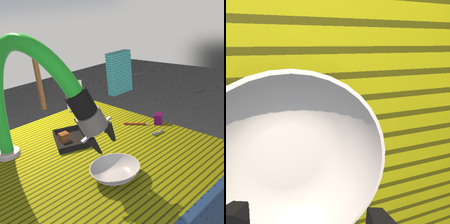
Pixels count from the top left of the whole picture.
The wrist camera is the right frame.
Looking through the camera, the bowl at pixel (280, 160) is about 7.2 in away.
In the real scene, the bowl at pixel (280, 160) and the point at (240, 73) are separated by 3.1 in, point to point.
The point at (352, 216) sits 7.4 in from the camera.
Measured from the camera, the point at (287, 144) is 7.2 in away.
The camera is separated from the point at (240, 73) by 6.4 in.
